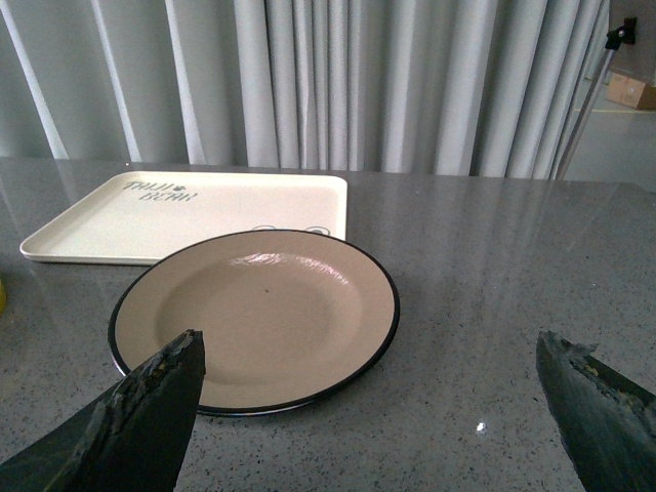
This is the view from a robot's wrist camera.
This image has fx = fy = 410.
From the lens, the surface at 650,223 is about 56.0cm away.
Going straight from the surface at 481,431 to the surface at 350,148 covers 53.1cm.
Judging by eye, the surface at 481,431 is 27.9cm from the camera.
